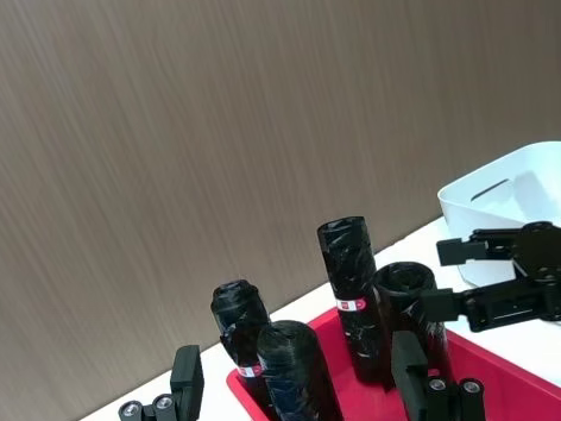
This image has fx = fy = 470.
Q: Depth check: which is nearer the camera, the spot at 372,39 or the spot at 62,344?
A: spot at 62,344
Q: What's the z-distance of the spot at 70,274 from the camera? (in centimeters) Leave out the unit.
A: 51.0
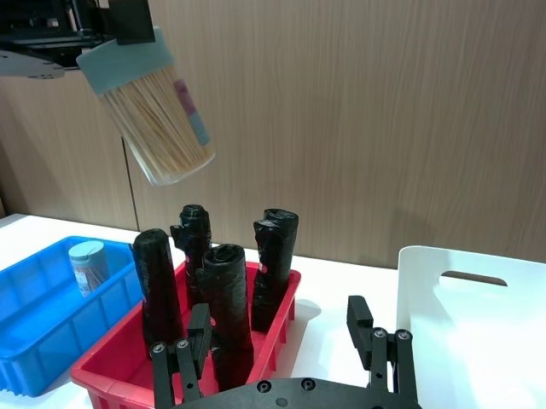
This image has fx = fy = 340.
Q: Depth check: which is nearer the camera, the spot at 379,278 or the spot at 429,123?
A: spot at 429,123
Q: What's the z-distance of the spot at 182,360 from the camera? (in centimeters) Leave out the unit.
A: 13.0
